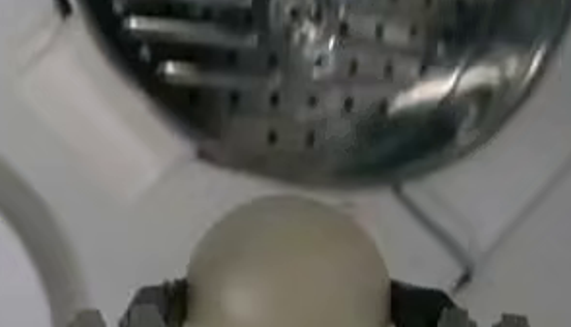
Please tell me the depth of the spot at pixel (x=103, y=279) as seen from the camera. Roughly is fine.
Its depth is about 19 inches.

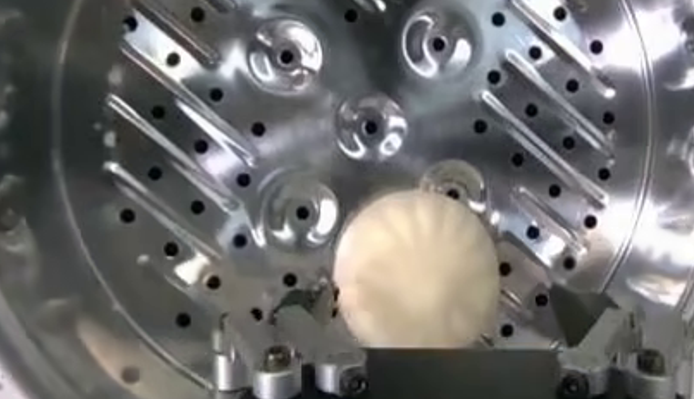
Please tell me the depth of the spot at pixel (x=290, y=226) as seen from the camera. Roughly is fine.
Its depth is about 11 inches.

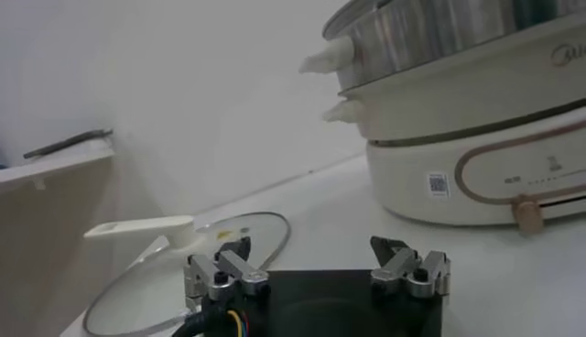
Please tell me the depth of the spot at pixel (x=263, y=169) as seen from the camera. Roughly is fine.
Its depth is about 28 inches.

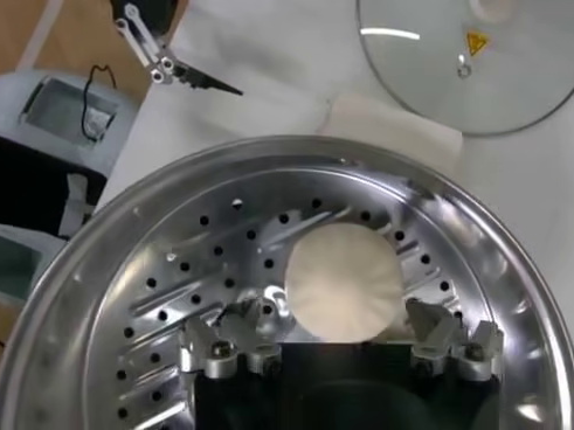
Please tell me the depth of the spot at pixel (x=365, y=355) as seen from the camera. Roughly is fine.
Its depth is about 6 inches.

